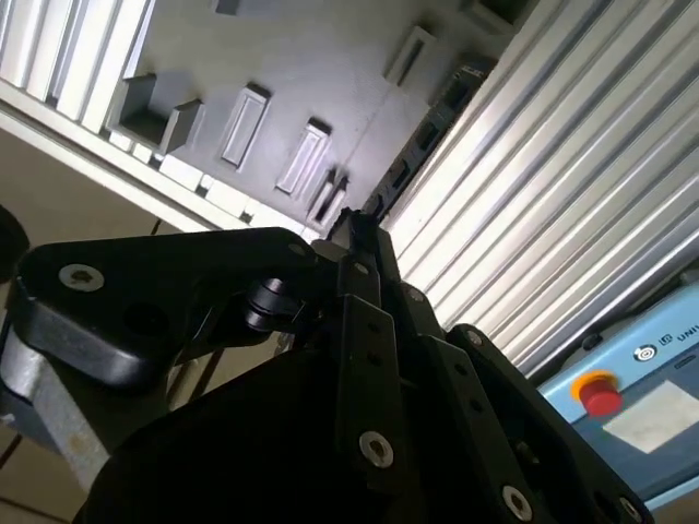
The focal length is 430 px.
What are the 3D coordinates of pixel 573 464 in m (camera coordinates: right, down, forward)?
(0.043, 0.039, 0.082)

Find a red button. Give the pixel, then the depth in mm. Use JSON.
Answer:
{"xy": [597, 393], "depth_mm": 339}

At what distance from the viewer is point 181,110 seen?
10.55 inches

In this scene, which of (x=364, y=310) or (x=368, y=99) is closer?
(x=364, y=310)

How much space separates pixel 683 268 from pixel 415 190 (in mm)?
232

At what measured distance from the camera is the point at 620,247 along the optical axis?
342 mm

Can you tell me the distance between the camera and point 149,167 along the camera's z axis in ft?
1.085

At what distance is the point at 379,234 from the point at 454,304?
0.239 m

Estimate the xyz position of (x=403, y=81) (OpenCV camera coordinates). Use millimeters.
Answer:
(36, -118, 282)

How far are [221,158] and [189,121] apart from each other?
0.108 feet

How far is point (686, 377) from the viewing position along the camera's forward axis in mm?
356

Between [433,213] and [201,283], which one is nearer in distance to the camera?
[201,283]

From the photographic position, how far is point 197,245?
3.68 inches

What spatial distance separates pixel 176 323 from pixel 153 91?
276mm

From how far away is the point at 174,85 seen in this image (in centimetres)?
29.3

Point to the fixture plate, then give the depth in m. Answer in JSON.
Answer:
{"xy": [329, 64], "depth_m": 0.282}

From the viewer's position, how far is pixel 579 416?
37.5cm

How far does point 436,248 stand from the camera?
35.1 centimetres

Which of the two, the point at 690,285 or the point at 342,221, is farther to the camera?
the point at 690,285
